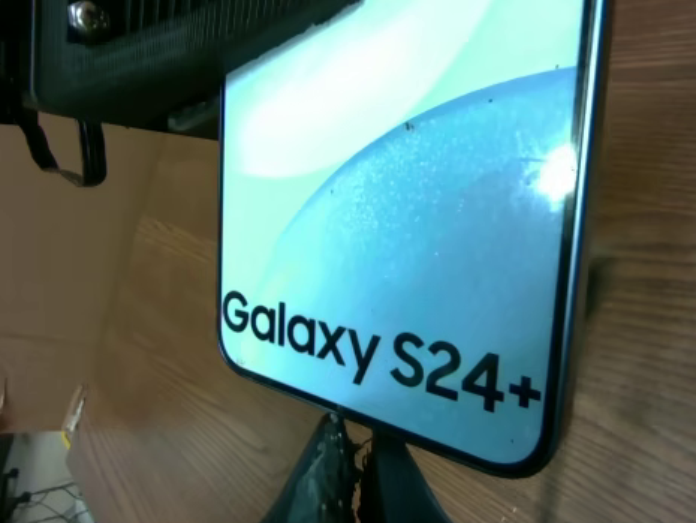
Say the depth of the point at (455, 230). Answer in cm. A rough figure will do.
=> 7
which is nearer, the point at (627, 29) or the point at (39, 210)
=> point at (627, 29)
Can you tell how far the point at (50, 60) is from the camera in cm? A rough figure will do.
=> 10
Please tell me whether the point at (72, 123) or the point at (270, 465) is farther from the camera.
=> point at (72, 123)
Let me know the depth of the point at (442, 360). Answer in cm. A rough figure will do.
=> 8
